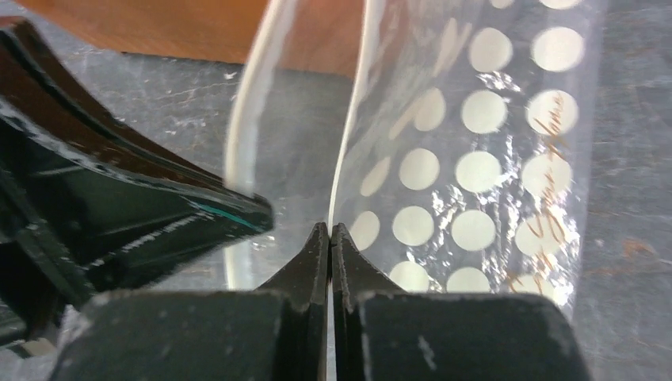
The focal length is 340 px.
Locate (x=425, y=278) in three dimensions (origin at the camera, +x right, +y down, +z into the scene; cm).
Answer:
(7.0, 6.6, 26.1)

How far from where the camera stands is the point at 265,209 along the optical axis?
165mm

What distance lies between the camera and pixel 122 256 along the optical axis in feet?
0.47

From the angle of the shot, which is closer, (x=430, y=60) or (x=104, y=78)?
(x=430, y=60)

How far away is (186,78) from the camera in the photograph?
1.080ft

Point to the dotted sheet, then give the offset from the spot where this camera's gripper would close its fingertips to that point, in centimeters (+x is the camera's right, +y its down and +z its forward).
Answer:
(475,175), offset (11.1, -2.9, 11.4)

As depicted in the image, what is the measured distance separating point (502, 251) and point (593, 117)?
0.12 metres

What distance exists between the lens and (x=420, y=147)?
0.28m

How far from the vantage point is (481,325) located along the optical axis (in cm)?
3.2

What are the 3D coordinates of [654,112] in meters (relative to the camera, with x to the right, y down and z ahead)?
(0.235, -0.058, 0.249)

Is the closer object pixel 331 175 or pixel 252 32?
pixel 252 32

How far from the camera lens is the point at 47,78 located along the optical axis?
112mm

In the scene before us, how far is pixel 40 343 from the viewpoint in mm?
115

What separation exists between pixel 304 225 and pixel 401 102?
0.13 m

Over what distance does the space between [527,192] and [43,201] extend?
28.0 cm

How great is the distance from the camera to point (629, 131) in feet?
0.82

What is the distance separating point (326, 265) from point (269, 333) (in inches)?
2.71

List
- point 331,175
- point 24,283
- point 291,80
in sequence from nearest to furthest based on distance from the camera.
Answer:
1. point 24,283
2. point 331,175
3. point 291,80
